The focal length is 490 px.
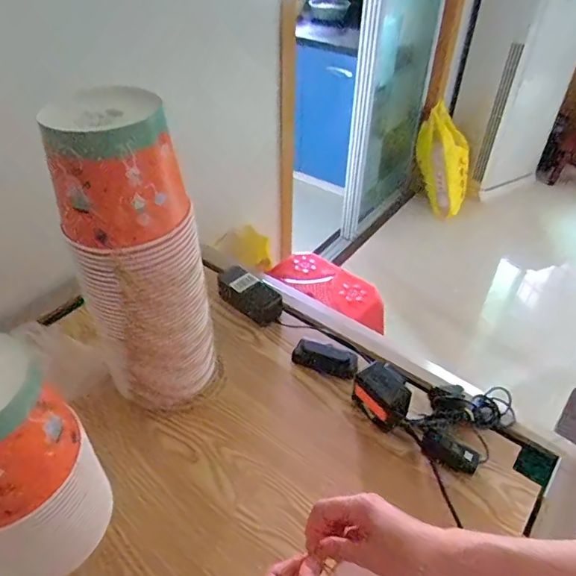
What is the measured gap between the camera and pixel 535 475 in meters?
0.683

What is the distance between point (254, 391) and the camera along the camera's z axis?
77.8 centimetres

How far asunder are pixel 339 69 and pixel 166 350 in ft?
6.478

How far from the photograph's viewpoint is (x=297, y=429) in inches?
28.88

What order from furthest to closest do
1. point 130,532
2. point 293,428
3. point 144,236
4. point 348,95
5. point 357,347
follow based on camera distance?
point 348,95
point 357,347
point 293,428
point 130,532
point 144,236

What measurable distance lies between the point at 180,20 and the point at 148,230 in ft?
3.311

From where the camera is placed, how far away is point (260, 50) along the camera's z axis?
129.7cm

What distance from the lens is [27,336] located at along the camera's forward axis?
0.771 metres

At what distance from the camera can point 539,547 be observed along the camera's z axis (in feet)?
1.338

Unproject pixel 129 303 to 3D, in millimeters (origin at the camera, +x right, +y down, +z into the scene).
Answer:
(-193, 19, 592)

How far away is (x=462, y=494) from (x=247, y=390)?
1.130 feet

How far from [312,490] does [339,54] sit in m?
2.036

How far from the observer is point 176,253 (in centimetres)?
59.6

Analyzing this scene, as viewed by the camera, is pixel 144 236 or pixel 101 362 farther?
pixel 101 362

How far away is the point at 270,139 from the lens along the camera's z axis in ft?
4.973

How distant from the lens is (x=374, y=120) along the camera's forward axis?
2221 mm

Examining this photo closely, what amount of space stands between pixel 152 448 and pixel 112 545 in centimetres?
13.2

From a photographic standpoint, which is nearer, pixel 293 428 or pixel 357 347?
pixel 293 428

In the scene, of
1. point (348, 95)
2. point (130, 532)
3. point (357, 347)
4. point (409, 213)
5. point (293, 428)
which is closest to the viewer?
point (130, 532)

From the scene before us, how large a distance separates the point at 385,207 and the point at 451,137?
1.513ft

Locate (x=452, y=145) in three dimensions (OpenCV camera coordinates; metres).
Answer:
(0.788, -0.681, 2.327)

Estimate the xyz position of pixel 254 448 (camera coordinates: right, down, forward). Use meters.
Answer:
(-0.048, 0.233, 0.707)
